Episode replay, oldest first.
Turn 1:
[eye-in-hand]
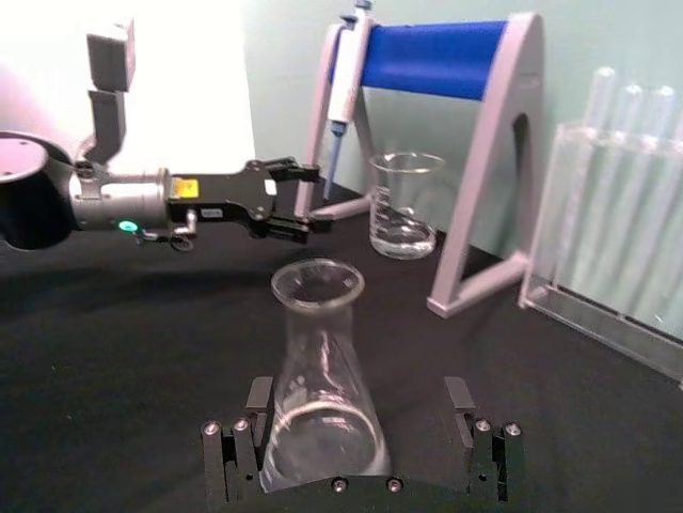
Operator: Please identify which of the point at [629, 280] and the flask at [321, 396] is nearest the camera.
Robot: The flask at [321, 396] is the nearer one.
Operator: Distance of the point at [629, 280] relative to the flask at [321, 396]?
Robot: approx 361 mm
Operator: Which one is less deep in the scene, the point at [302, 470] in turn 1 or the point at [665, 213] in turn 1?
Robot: The point at [302, 470] in turn 1, it seems.
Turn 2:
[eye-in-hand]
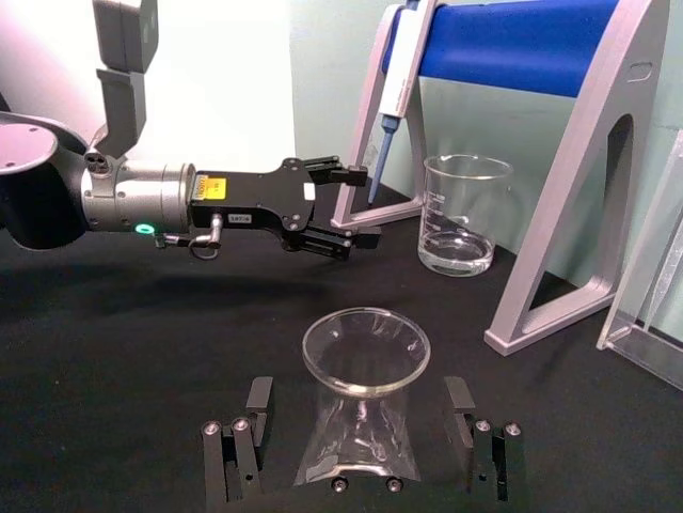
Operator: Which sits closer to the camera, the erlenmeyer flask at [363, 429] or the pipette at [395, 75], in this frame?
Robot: That would be the erlenmeyer flask.
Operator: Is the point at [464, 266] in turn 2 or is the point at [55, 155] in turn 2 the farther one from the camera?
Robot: The point at [464, 266] in turn 2 is farther.
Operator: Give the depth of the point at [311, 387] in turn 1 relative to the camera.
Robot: Looks like 217 mm.
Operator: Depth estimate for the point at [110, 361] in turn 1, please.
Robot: The point at [110, 361] in turn 1 sits about 376 mm away.
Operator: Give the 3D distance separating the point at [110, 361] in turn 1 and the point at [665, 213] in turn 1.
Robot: Close to 515 mm.
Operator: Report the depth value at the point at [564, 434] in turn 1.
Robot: I'd say 299 mm.
